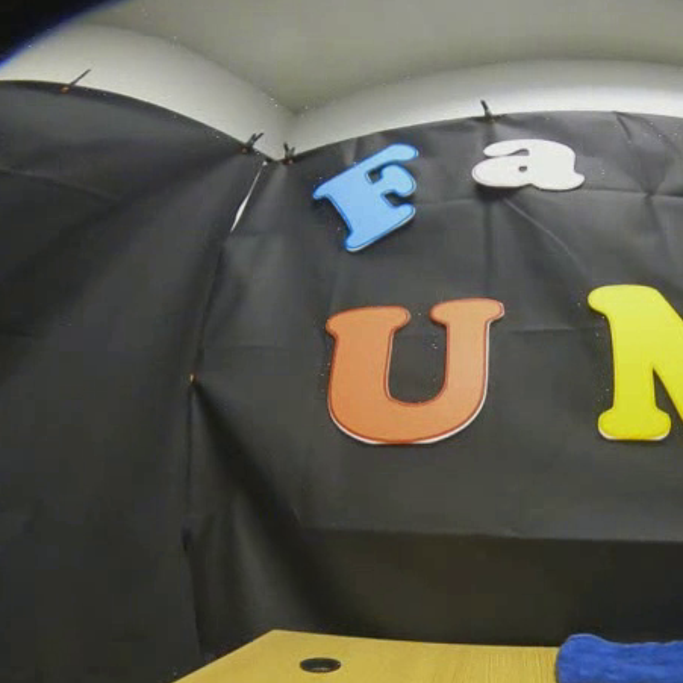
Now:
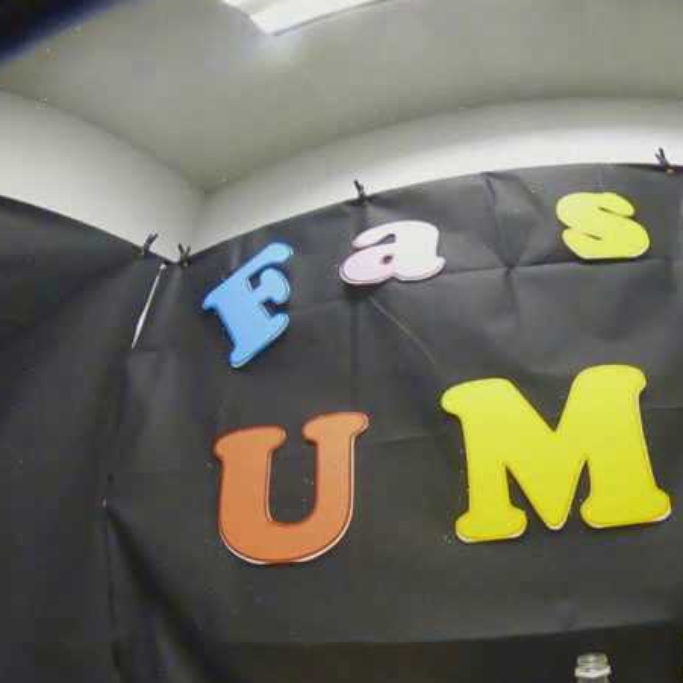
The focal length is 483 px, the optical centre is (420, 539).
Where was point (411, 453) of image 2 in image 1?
[550, 345]
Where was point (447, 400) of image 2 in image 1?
[594, 298]
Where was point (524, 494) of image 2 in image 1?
[670, 398]
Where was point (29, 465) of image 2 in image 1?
[110, 333]
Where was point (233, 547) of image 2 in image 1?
[344, 425]
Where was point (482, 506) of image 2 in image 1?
[627, 404]
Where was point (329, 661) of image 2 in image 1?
[445, 557]
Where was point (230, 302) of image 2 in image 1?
[347, 192]
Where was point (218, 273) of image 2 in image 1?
[330, 169]
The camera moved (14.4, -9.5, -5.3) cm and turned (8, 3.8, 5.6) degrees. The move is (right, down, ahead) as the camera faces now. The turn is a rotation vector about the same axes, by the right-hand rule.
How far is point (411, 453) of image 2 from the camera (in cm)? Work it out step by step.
In image 1: (550, 345)
Lens distortion: too large to triangulate
Depth by eye ~ 77.4 cm
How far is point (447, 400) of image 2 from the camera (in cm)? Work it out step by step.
In image 1: (594, 298)
Lens distortion: too large to triangulate
Depth by eye ~ 76.2 cm
